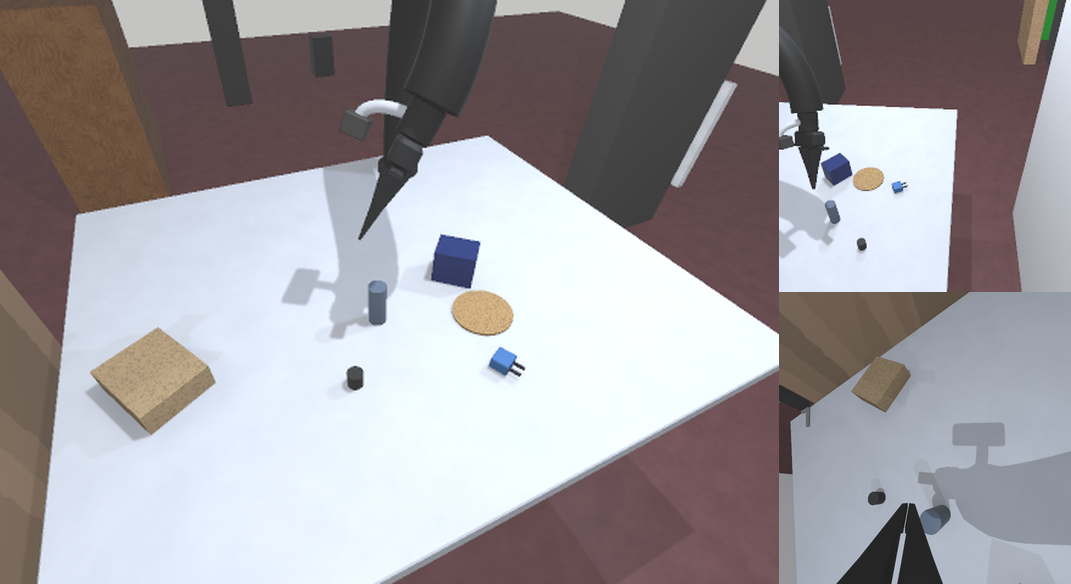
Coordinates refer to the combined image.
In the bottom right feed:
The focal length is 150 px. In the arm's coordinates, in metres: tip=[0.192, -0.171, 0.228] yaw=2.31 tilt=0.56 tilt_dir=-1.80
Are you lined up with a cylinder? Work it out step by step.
Cylinder: pixel (935, 518)
Where the gripper would land: (945, 497)
Gap right in the picture ~ 0.000 m
Gap up in the picture ~ -0.021 m
Picture right, in the arm's axes = (cos(yaw), sin(yaw)) = (cos(2.31), sin(2.31)) = (-0.674, 0.739)
Picture up, in the arm's axes = (-sin(yaw), cos(yaw)) = (-0.739, -0.674)
Move = gap right * picture right + gap up * picture up = 0.000 * (-0.674, 0.739) + (-0.021) * (-0.739, -0.674) = (0.016, 0.014) m
Goal = tip + move = (0.192, -0.171) + (0.016, 0.014) = (0.208, -0.157) m
Length of the move = sqrt(0.016**2 + 0.014**2) = 0.021 m
Lined up (within 0.02 m)? 0.021 >= 0.02, so no
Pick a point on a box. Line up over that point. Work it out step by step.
Box: pixel (882, 382)
Where the gripper would land: (945, 497)
Gap right in the picture ~ -0.123 m
Gap up in the picture ~ 0.226 m
Picture right, in the arm's axes = (cos(yaw), sin(yaw)) = (cos(2.31), sin(2.31)) = (-0.674, 0.739)
Picture up, in the arm's axes = (-sin(yaw), cos(yaw)) = (-0.739, -0.674)
Move = gap right * picture right + gap up * picture up = -0.123 * (-0.674, 0.739) + 0.226 * (-0.739, -0.674) = (-0.084, -0.243) m
Goal = tip + move = (0.192, -0.171) + (-0.084, -0.243) = (0.108, -0.414) m
Length of the move = sqrt((-0.084)**2 + (-0.243)**2) = 0.257 m
Lined up already (within 0.02 m)? 0.257 >= 0.02, so no
